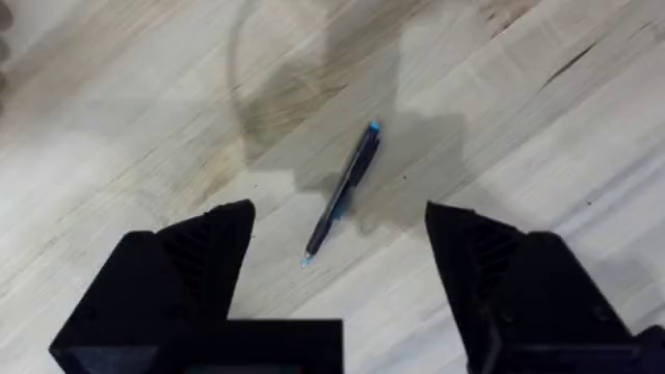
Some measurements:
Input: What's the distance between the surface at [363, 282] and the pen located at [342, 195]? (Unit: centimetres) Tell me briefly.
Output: They're about 9.1 cm apart.
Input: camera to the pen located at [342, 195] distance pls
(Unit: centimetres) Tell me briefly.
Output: That's 33.7 cm.
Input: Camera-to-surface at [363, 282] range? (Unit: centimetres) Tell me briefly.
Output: It's about 36.6 cm away.
